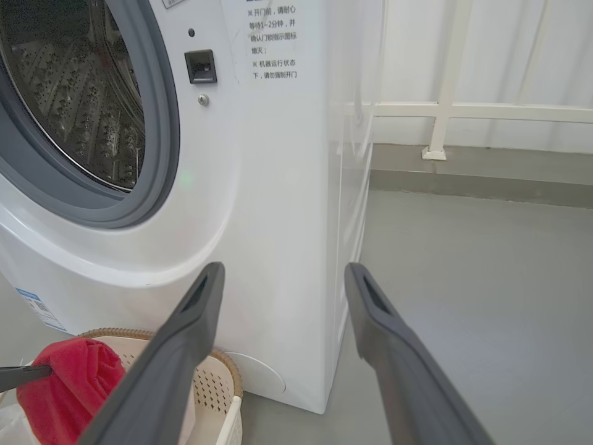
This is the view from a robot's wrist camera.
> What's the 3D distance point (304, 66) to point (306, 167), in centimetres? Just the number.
6.3
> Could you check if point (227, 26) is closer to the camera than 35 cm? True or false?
True.
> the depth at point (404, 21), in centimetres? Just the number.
96.3
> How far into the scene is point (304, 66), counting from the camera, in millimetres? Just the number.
188
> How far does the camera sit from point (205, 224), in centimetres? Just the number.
30.2
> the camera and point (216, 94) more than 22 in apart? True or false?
False.
